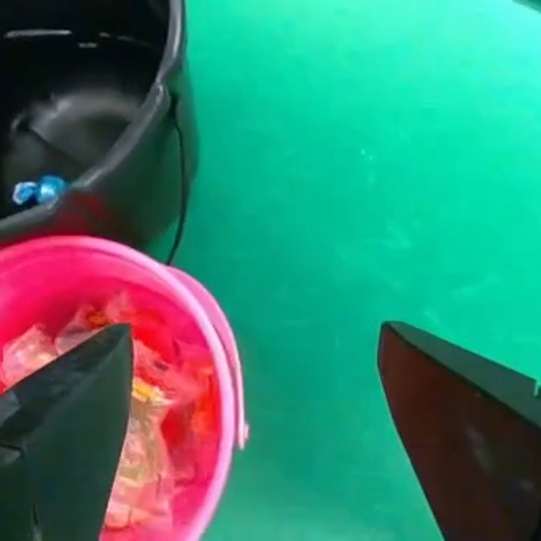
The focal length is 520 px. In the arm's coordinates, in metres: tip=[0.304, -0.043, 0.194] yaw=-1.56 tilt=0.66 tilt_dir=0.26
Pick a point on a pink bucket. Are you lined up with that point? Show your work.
Pink bucket: pixel (24, 287)
Going straight down, the gripper lands at: (299, 381)
Offset right in the image ≈ -0.121 m
Offset up in the image ≈ 0.039 m
Image right, in the arm's axes = (cos(yaw), sin(yaw)) = (cos(-1.56), sin(-1.56)) = (0.011, -1.000)
Image up, in the arm's axes = (-sin(yaw), cos(yaw)) = (1.000, 0.011)
Move = offset right × image right + offset up × image up = -0.121 × (0.011, -1.000) + 0.039 × (1.000, 0.011) = (0.038, 0.121) m
Goal = tip + move = (0.304, -0.043) + (0.038, 0.121) = (0.342, 0.078) m
Distance to move = √(0.038² + 0.121²) = 0.127 m
Lined up (within 0.02 m)? 0.127 ≥ 0.02, so no
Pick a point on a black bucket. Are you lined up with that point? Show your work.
Black bucket: pixel (0, 78)
Going straight down, the gripper lands at: (299, 381)
Offset right in the image ≈ -0.179 m
Offset up in the image ≈ 0.185 m
Image right, in the arm's axes = (cos(yaw), sin(yaw)) = (cos(-1.56), sin(-1.56)) = (0.011, -1.000)
Image up, in the arm's axes = (-sin(yaw), cos(yaw)) = (1.000, 0.011)
Move = offset right × image right + offset up × image up = -0.179 × (0.011, -1.000) + 0.185 × (1.000, 0.011) = (0.183, 0.181) m
Goal = tip + move = (0.304, -0.043) + (0.183, 0.181) = (0.487, 0.138) m
Distance to move = √(0.183² + 0.181²) = 0.257 m
Lined up (within 0.02 m)? 0.257 ≥ 0.02, so no
